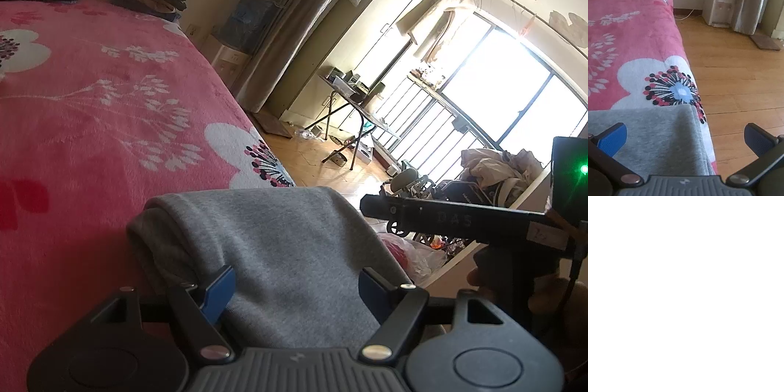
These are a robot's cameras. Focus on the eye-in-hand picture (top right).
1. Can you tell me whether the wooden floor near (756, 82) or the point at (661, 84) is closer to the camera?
The point at (661, 84) sits closer.
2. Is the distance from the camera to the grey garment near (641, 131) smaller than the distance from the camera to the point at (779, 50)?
yes
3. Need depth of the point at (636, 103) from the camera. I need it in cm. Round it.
Close to 29 centimeters.
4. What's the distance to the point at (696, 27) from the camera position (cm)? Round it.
Maybe 161 centimeters.
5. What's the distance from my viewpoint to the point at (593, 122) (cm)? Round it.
Estimated at 21 centimeters.
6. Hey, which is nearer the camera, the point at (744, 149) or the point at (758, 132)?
The point at (758, 132) sits closer.
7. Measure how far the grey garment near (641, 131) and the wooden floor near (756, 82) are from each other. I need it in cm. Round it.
Looks like 109 centimeters.
